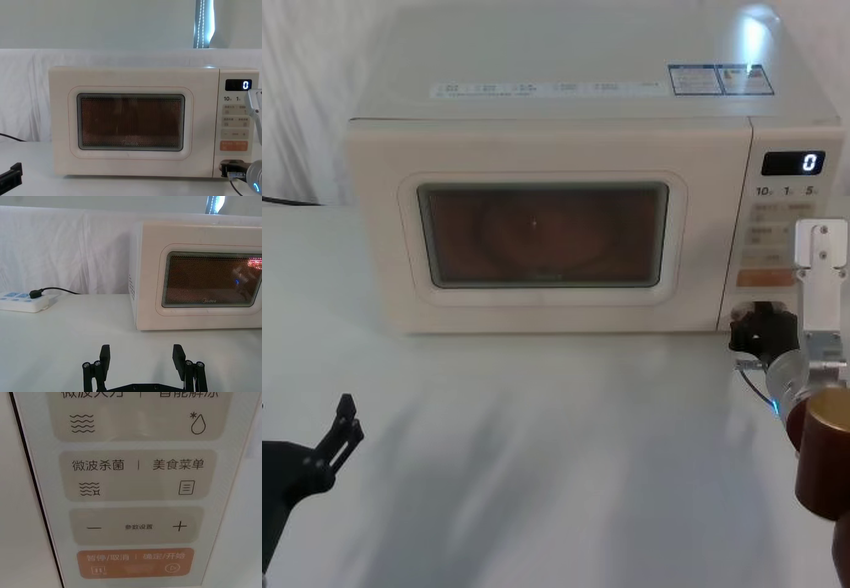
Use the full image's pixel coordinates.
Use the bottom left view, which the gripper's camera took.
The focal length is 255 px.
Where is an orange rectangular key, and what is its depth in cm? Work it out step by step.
Position in the image: (135, 563)
Edge pixels: (79, 565), (192, 562)
Apparent size = √((192 − 79)² + (565 − 562)²) = 113 px
Real size ≈ 5.8 cm
Depth = focal length × real size ÷ apparent size = 255 × 5.8 ÷ 113 = 13.1 cm
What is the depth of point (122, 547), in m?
0.122
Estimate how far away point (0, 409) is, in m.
0.080
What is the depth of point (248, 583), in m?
0.225
